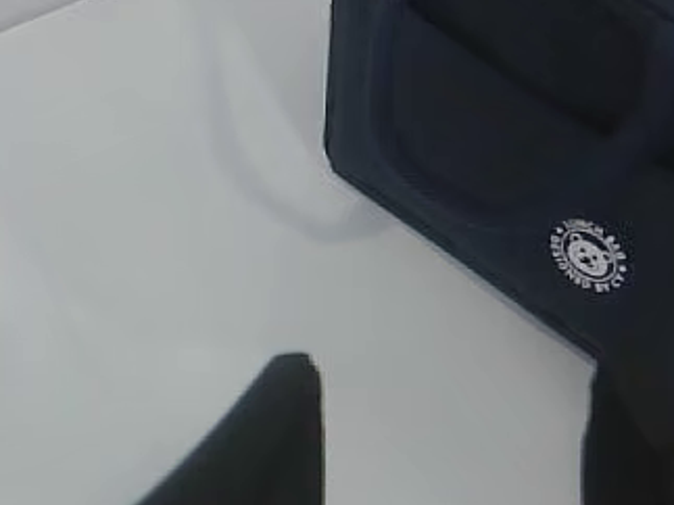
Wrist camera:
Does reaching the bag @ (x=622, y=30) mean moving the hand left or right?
right
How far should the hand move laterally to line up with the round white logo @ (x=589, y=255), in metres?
right by 0.058 metres
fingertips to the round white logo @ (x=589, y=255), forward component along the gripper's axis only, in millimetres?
about 270 millimetres
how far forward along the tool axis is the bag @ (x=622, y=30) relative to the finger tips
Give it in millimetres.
about 227 millimetres
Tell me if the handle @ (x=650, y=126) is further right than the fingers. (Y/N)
Y
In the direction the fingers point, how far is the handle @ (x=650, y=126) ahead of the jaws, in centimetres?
about 23.0 centimetres
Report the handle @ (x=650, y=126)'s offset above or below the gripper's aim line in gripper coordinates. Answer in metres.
down by 0.040 metres
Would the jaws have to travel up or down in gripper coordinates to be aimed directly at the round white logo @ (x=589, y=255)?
down
